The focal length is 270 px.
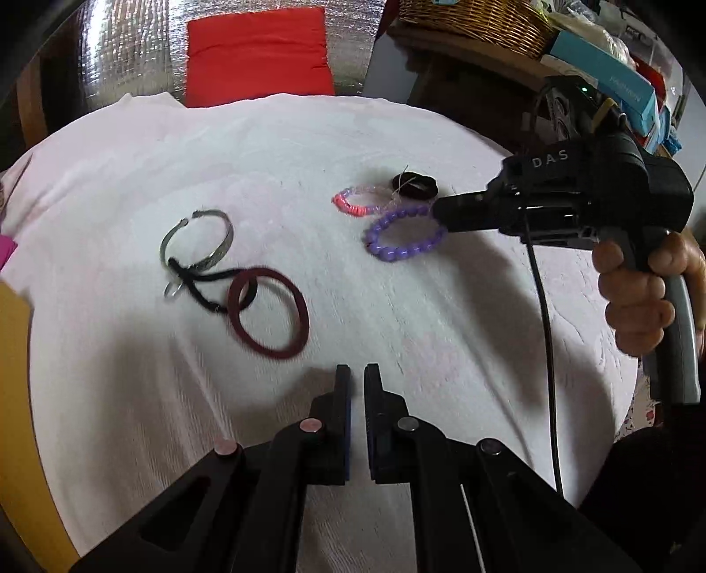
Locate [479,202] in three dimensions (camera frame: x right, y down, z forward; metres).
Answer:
(0.081, -0.063, 0.149)

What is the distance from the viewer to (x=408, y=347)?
0.16 meters

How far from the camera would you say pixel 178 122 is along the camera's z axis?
0.32 metres

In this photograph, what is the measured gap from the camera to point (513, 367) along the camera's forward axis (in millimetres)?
160

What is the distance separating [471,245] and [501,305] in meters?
0.06

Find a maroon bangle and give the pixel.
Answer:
(269, 312)

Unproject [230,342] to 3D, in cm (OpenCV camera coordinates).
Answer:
(-6.8, 2.3, 14.1)

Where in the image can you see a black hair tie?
[414,186]

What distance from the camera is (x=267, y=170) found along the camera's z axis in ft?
0.78

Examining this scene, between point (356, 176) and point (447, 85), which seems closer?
point (356, 176)

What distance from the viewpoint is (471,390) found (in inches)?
5.77

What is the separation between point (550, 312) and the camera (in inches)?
7.80

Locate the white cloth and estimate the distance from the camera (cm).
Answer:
[308,154], 26.7 cm

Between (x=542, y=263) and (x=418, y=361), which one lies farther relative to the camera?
(x=542, y=263)

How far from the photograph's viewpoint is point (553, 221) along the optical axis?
0.15m

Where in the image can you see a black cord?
(201,282)

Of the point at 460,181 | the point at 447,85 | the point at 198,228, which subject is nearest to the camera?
the point at 198,228

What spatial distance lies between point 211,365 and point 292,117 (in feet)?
1.30

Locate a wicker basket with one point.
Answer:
(477,17)

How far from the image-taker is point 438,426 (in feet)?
0.43

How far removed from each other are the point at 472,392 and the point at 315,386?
0.09 meters

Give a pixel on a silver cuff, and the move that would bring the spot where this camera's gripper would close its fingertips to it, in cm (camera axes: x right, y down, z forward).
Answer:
[196, 238], offset (-11.8, -8.4, 4.7)

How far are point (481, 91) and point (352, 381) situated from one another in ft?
3.52
